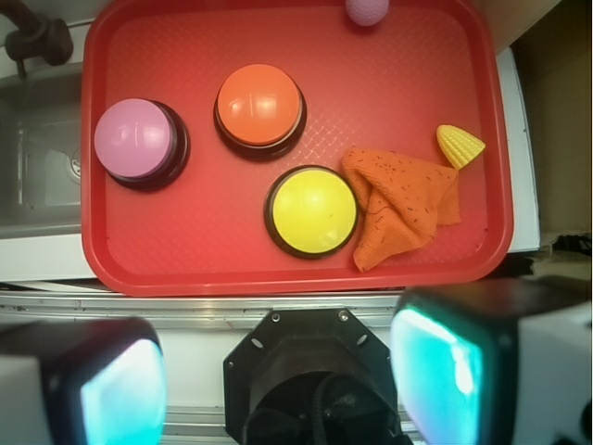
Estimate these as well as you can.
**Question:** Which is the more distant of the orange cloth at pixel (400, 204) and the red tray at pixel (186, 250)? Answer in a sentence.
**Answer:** In terms of distance to the camera, between the orange cloth at pixel (400, 204) and the red tray at pixel (186, 250) the larger belongs to the red tray.

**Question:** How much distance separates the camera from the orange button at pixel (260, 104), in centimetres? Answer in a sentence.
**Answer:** From the viewpoint of this photo, the orange button at pixel (260, 104) is 26.7cm away.

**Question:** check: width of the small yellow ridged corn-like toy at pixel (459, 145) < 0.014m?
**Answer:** No

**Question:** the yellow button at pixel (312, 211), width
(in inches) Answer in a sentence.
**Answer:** The breadth of the yellow button at pixel (312, 211) is about 3.2in.

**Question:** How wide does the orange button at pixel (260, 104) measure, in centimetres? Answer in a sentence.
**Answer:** The real width of the orange button at pixel (260, 104) is roughly 7.8cm.

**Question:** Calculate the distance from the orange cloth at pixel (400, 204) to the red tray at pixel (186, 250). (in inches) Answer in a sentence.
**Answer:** Going straight from the orange cloth at pixel (400, 204) to the red tray at pixel (186, 250) covers 7.8in.

